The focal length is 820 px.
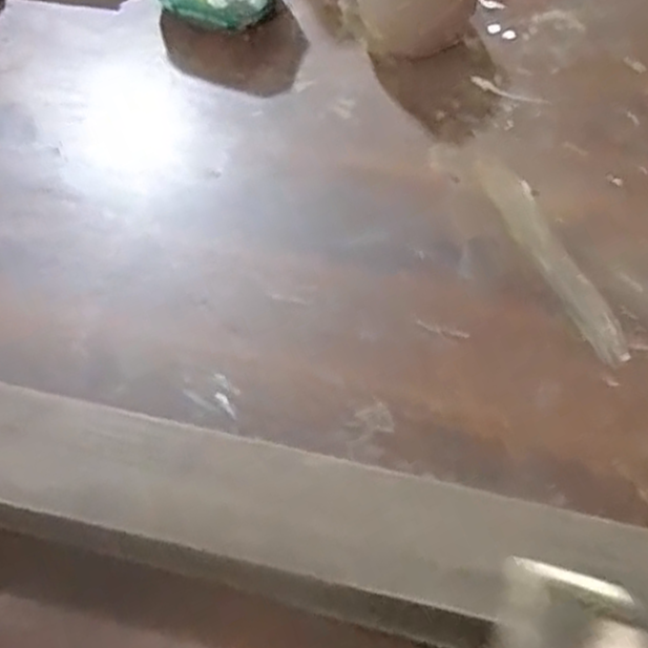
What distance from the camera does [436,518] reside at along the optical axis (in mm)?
437

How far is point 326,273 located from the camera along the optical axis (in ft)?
1.784

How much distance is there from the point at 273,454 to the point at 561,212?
27.4 centimetres

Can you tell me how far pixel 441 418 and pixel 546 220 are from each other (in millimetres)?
168

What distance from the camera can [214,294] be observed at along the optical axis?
53.5cm

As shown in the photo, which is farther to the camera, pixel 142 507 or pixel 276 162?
pixel 276 162

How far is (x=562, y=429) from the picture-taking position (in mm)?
505

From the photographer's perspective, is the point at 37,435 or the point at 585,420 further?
the point at 585,420

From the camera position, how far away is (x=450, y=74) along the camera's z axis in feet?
2.031

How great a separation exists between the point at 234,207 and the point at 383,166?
0.366ft

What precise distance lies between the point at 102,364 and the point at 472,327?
0.231 meters

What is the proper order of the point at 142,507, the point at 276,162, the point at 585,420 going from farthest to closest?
the point at 276,162, the point at 585,420, the point at 142,507

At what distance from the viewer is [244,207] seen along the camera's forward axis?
573 millimetres

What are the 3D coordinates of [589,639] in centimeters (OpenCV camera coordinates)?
(11.7, 13.7, 38.0)

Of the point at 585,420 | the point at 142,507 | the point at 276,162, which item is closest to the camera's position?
the point at 142,507

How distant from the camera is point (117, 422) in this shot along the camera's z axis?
454mm

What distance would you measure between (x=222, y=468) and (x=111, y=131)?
279 mm

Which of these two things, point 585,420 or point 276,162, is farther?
point 276,162

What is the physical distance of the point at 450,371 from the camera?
0.514 metres

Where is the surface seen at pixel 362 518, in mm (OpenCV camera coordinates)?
(20, 98, 435)

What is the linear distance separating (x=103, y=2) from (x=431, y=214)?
0.326m

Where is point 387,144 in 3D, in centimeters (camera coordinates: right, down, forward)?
(4.6, -13.3, 59.3)

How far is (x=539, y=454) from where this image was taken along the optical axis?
1.630 feet
